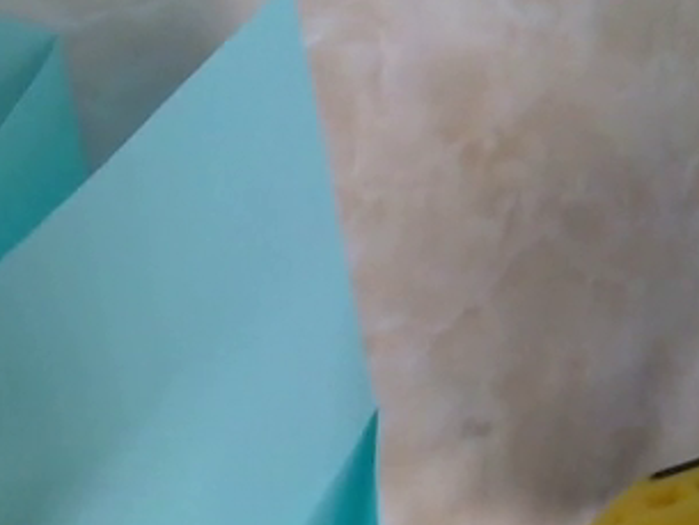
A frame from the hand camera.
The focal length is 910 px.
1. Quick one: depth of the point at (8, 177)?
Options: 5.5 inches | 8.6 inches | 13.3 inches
5.5 inches
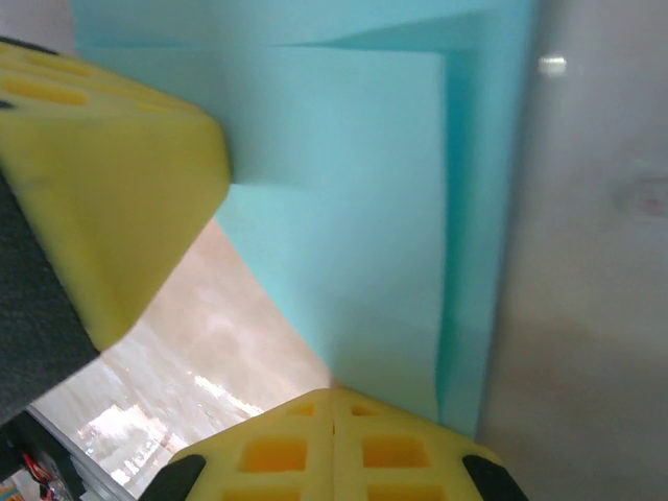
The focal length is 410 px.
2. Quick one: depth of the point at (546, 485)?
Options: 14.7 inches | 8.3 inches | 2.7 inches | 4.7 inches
2.7 inches
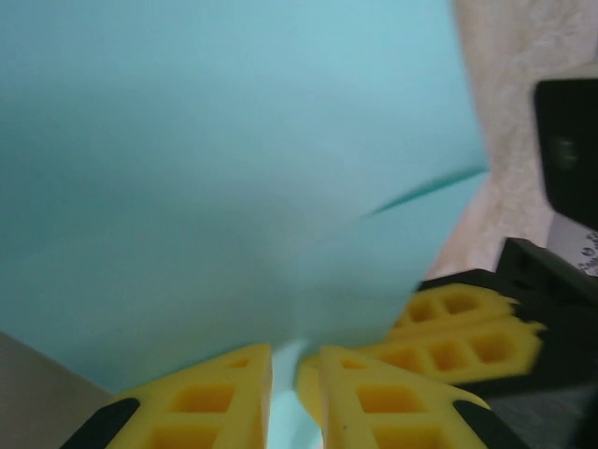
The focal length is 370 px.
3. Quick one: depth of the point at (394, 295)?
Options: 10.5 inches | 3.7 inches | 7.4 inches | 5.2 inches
3.7 inches
